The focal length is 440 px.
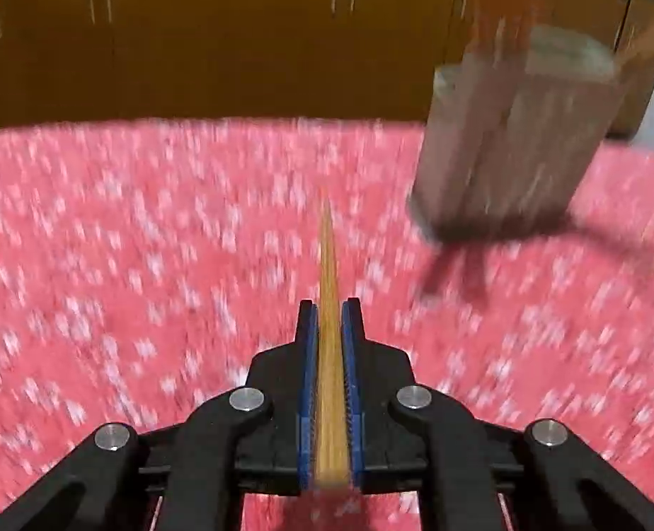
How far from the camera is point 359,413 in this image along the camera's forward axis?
3.14 inches

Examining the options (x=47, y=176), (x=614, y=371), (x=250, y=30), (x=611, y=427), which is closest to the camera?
(x=611, y=427)

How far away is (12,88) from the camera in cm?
114.4

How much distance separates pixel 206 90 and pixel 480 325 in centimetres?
131.3

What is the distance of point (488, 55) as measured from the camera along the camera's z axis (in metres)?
0.197

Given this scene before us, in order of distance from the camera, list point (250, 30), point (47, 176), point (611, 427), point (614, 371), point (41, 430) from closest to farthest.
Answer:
point (41, 430)
point (611, 427)
point (614, 371)
point (47, 176)
point (250, 30)

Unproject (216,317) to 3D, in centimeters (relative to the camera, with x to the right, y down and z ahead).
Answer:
(-6.4, 3.1, 24.8)

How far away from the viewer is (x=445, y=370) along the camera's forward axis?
23.5cm

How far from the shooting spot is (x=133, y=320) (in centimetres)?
23.9

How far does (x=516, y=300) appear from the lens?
273 millimetres

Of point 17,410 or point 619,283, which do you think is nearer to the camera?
point 17,410

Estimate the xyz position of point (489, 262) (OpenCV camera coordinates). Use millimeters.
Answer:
(115, 0, 296)

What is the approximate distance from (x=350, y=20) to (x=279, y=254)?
1190 millimetres

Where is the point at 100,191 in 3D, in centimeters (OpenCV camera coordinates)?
(-18.1, -5.3, 31.1)

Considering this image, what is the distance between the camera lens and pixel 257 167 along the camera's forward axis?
34.8 cm

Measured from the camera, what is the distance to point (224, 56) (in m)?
1.236

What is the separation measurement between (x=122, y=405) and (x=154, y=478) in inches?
6.25

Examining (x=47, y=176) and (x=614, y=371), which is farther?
(x=47, y=176)

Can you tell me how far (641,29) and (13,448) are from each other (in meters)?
2.130

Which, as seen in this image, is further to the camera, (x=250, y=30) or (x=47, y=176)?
(x=250, y=30)

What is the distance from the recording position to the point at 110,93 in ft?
4.110

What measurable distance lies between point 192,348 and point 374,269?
12.5 cm

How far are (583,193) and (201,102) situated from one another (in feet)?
4.183
